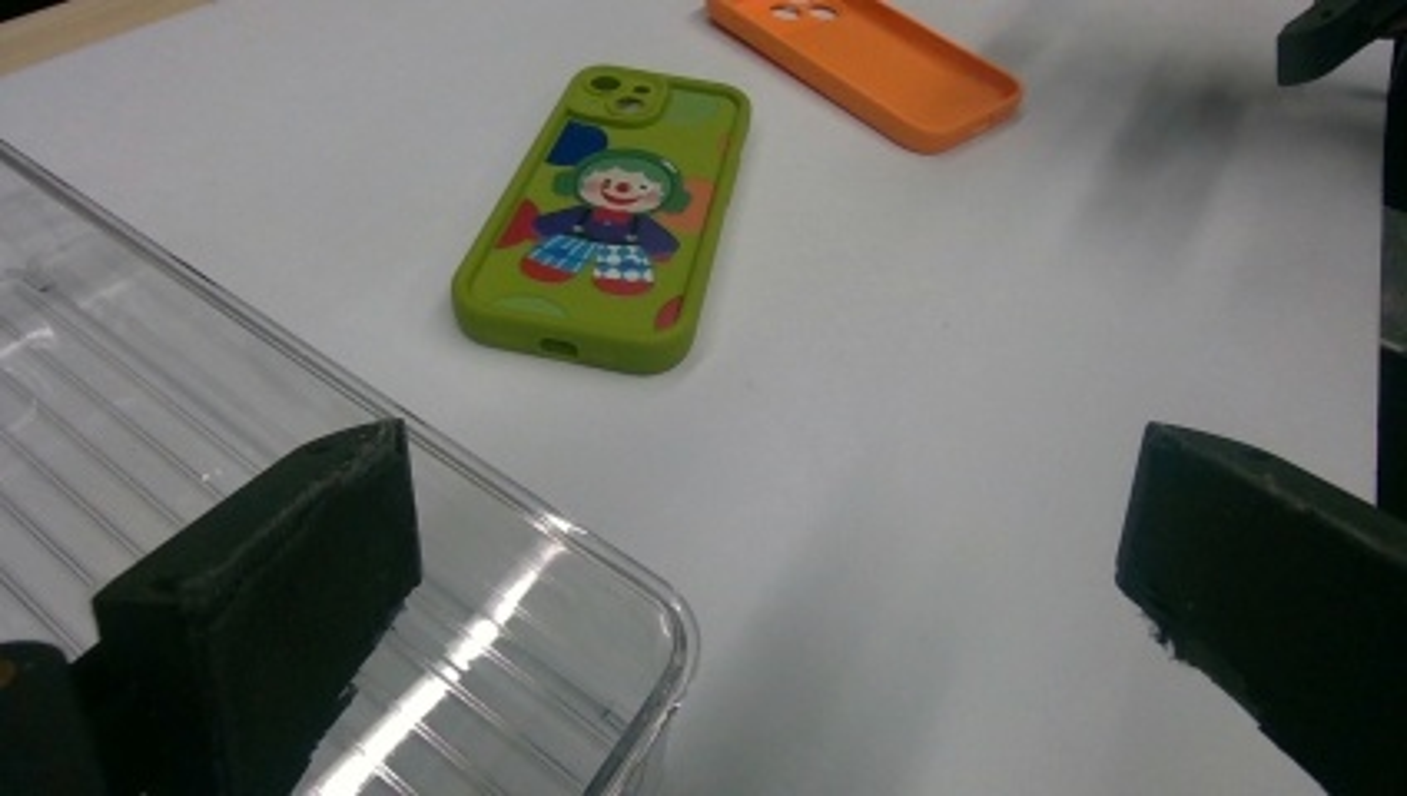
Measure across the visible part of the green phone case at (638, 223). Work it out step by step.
Real span ≈ 7.4 cm
Edges: (507, 189), (716, 243)
Apparent span = √((716 - 507)² + (243 - 189)²) = 216 px
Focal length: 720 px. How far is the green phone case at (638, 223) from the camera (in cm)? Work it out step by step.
Depth = focal length · real span / apparent span = 720 · 7.4 / 216 = 24.7 cm
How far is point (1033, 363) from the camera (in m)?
0.232
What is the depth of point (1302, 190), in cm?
30.7
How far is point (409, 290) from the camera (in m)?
0.232
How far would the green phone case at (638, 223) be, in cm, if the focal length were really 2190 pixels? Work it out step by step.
Depth = focal length · real span / apparent span = 2190 · 7.4 / 216 = 75.0 cm
